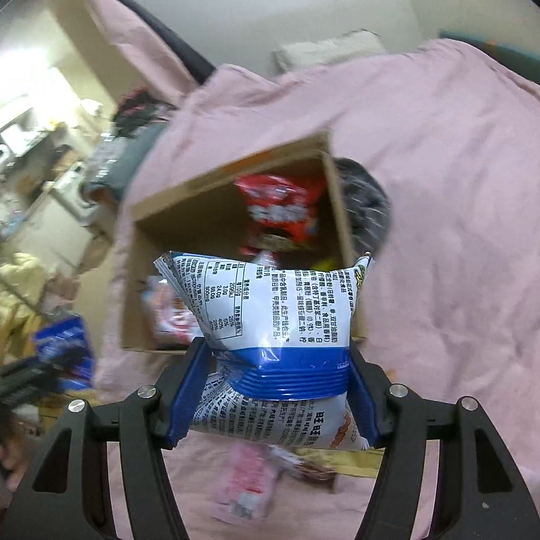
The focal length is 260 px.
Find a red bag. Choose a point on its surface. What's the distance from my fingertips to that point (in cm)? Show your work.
Where the fingertips would meet: pixel (274, 347), depth ≈ 12.9 cm
Red bag: pixel (281, 205), depth ≈ 25.6 cm
Ahead = object depth − fingertip depth = 25.6 − 12.9 = 12.7 cm
Right of the fingertips ≈ 0.8 cm
Down from the fingertips ≈ -10.9 cm
Straight-line distance = √(ahead² + right² + down²) = √(12.7² + 0.8² + (-10.9)²) = 16.8 cm
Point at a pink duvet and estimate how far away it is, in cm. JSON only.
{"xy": [489, 297], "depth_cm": 20.4}
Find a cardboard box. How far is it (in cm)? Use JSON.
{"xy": [200, 214], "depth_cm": 32.2}
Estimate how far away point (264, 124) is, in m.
0.72
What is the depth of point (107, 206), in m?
0.54
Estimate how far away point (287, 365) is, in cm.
8.5
